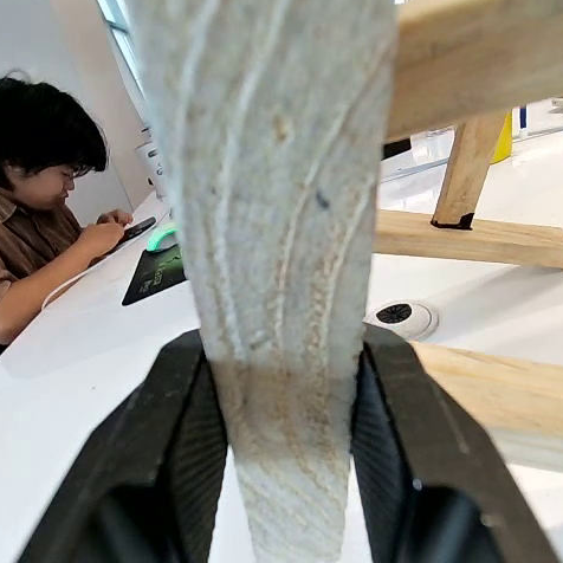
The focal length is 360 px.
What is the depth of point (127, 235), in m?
0.922
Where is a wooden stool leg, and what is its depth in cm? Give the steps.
Pixel: (474, 143)
Endpoints: (448, 162), (485, 174)
Apparent size = √((485 - 448)² + (174 - 162)²) = 39 px
True size ≈ 2.5 cm
Depth = focal length × true size / apparent size = 360 × 2.5 / 39 = 23.1 cm
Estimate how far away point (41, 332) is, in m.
0.585
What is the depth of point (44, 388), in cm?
42.2
